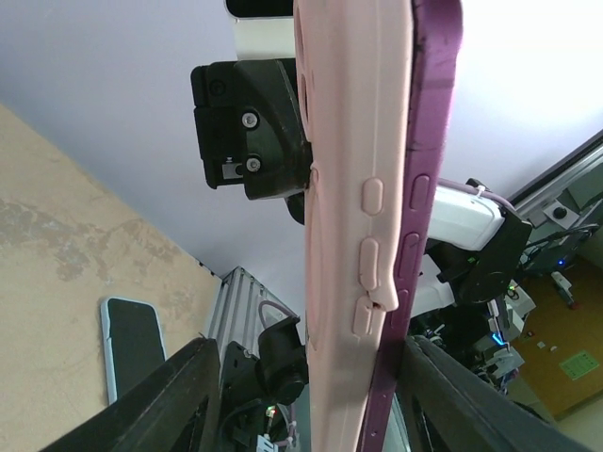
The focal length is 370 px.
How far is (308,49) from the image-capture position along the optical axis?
0.074 metres

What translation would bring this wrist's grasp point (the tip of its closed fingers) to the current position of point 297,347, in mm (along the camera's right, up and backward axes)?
(-8, -118, -371)

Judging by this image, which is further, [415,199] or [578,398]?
[578,398]

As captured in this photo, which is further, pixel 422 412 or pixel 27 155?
pixel 27 155

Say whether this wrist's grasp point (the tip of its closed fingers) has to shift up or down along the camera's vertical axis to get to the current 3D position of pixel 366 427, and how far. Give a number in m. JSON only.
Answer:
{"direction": "down", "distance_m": 0.022}

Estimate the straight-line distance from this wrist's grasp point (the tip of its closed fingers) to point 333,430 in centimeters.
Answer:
2.3

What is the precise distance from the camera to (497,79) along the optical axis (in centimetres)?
64.2

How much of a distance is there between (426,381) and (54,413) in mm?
390

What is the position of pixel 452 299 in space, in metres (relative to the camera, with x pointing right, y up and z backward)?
(0.179, -0.087, -0.437)

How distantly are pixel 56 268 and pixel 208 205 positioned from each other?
0.324m

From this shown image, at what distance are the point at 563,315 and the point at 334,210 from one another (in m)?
5.765

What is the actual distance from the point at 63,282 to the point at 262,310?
401 mm

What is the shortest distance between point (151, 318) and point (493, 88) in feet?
2.210

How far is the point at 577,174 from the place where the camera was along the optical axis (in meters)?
0.710

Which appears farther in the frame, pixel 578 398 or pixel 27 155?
pixel 578 398

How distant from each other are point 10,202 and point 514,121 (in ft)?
2.650

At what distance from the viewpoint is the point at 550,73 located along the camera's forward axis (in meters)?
0.644

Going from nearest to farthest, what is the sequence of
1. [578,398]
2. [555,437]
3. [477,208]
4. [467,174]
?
[555,437], [477,208], [467,174], [578,398]

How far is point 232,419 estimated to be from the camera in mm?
484

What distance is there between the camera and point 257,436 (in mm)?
509

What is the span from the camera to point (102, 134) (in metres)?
0.651

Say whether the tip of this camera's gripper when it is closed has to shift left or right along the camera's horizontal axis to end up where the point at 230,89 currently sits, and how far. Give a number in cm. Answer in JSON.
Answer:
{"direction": "left", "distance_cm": 3.6}

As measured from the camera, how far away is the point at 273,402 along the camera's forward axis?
48.2cm

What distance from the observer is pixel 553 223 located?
73.0 centimetres

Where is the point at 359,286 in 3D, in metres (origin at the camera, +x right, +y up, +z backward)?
(0.011, -0.012, -0.073)

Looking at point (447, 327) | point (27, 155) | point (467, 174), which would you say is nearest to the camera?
point (27, 155)

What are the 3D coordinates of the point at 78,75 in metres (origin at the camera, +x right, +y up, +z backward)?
(-0.376, 0.254, -0.611)
